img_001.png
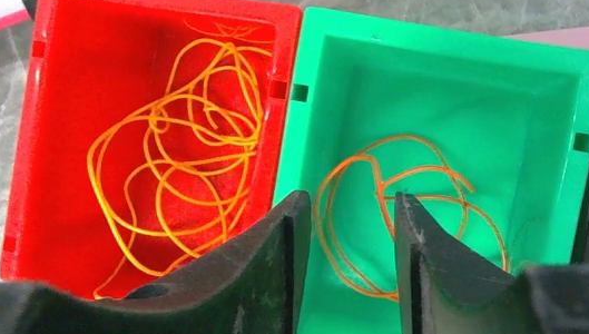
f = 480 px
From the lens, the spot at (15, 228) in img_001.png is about 24.0 centimetres away.
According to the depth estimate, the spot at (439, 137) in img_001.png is 25.6 centimetres from the camera.
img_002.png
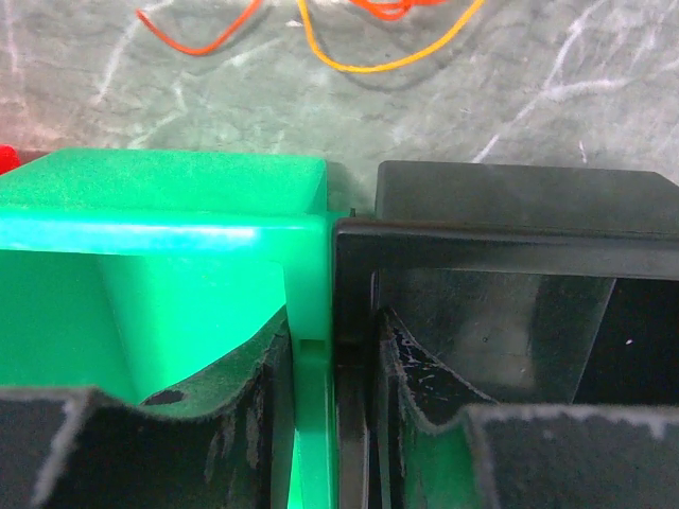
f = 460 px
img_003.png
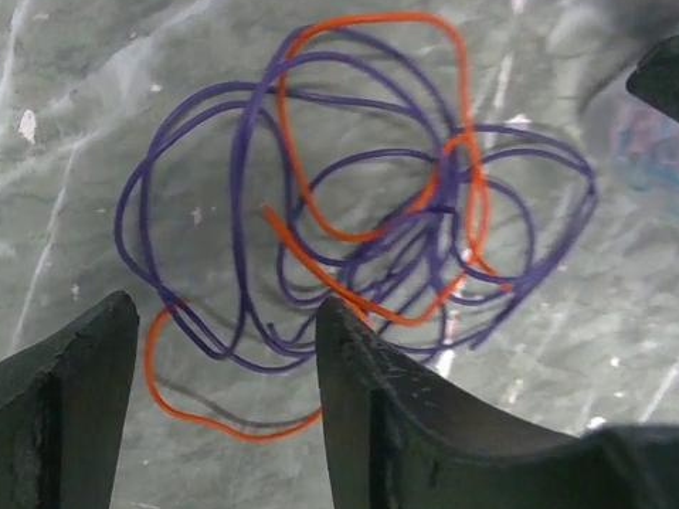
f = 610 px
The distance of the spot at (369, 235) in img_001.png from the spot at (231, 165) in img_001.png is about 8.9 centimetres.
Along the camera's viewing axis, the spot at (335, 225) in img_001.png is 27.4 centimetres out.
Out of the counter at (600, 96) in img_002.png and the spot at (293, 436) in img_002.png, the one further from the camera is the counter at (600, 96) in img_002.png.
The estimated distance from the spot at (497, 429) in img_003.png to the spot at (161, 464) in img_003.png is 14.2 centimetres.
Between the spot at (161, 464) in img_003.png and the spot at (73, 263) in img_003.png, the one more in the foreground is the spot at (73, 263) in img_003.png.
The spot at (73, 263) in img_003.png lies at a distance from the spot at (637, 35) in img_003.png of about 19.0 centimetres.
